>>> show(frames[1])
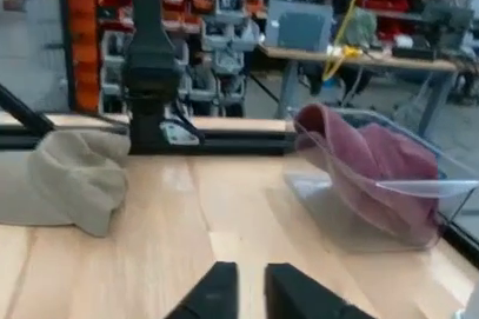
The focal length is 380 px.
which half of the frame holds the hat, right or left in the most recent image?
Left.
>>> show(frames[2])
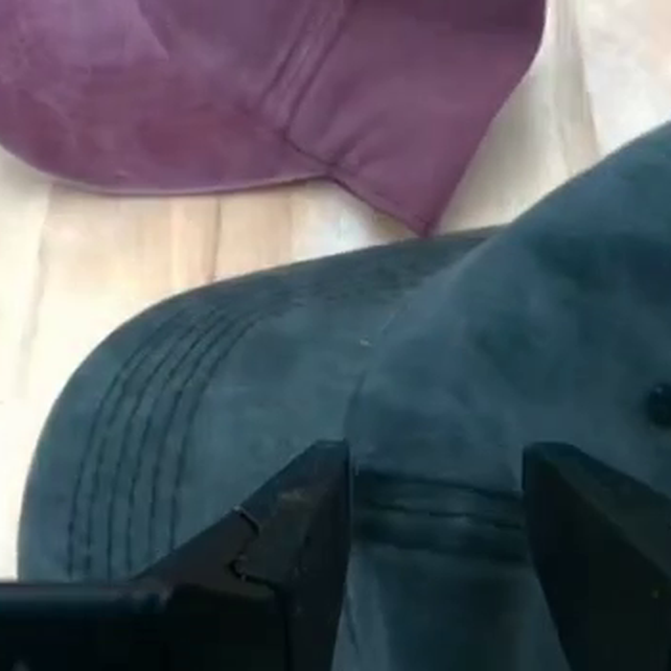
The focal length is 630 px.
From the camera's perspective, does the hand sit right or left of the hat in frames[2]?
Right.
